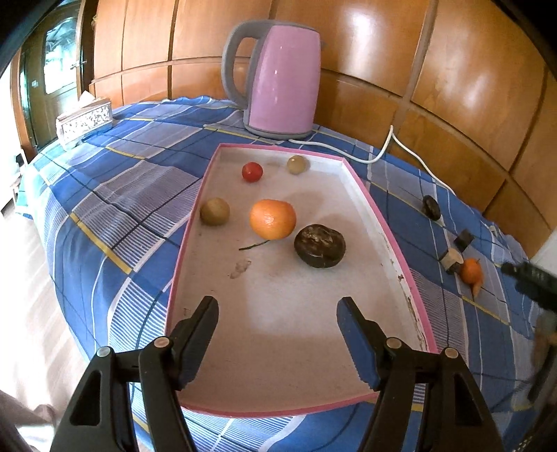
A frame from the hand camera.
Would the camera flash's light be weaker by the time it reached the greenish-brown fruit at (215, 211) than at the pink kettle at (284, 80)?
no
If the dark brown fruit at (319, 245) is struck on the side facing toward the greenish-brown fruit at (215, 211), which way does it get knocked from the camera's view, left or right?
right
